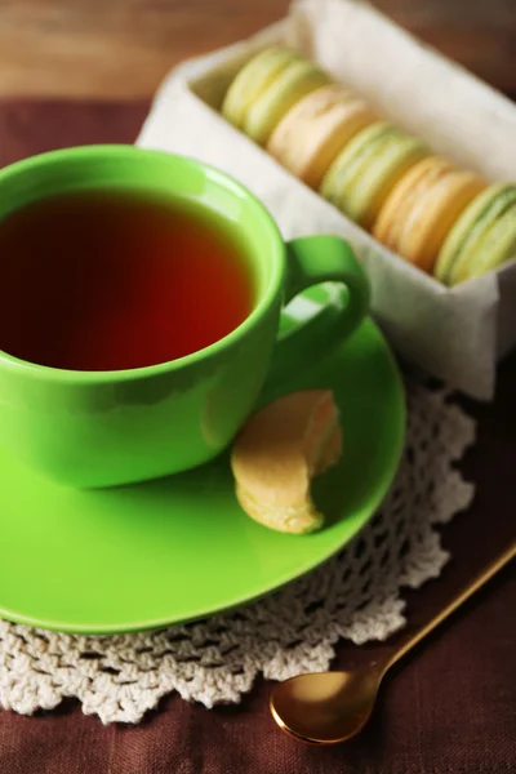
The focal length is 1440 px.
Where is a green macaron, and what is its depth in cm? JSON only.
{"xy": [370, 170], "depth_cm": 47.9}
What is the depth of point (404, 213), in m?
0.471
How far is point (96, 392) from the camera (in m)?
0.365
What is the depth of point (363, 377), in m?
0.440
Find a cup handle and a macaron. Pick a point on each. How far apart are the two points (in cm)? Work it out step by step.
Cup handle: at (334, 319), depth ~ 42.7 cm
Macaron: at (287, 459), depth ~ 40.1 cm
Gap across the image ~ 4.3 cm
Depth gap = 42.7 - 40.1 = 2.6 cm
Straight-line distance = sqrt(gap across the image**2 + depth gap**2) = sqrt(4.3**2 + 2.6**2) = 5.0 cm
